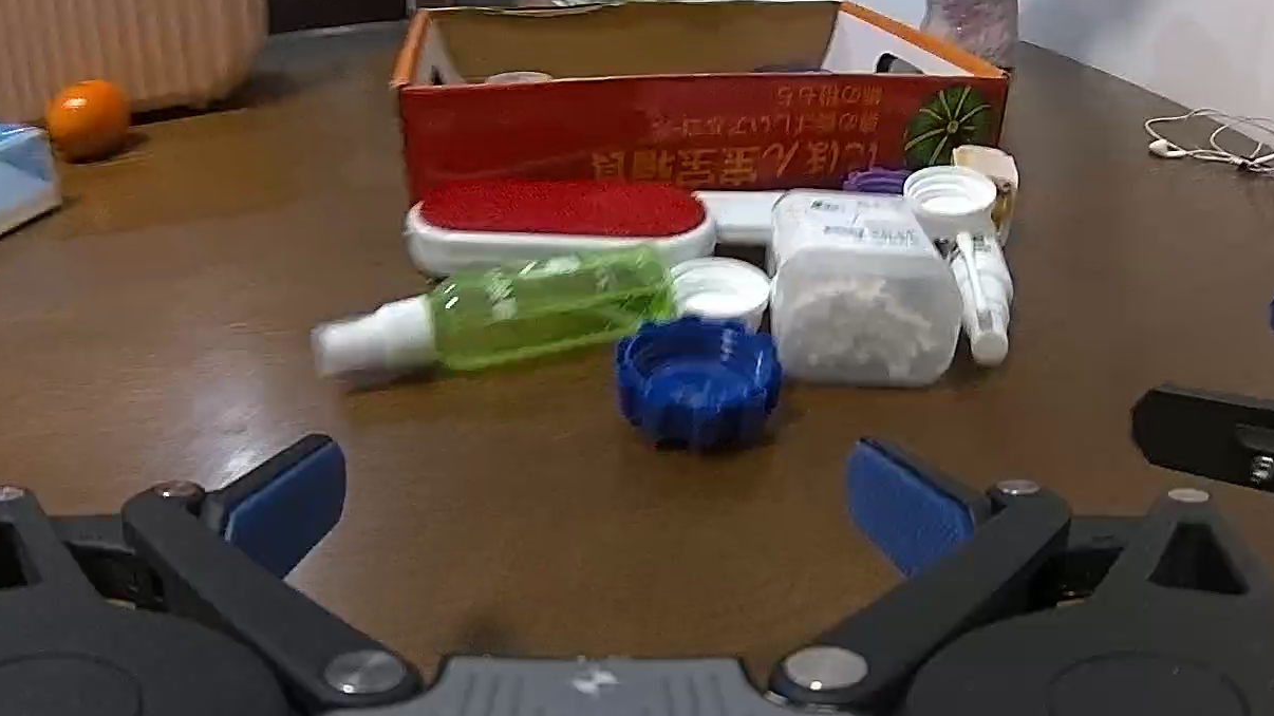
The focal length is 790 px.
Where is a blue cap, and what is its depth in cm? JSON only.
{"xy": [698, 382], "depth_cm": 24.8}
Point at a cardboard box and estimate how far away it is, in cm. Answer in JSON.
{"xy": [734, 92], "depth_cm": 37.3}
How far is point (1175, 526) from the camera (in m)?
0.071
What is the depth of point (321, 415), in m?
0.255
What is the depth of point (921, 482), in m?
0.108
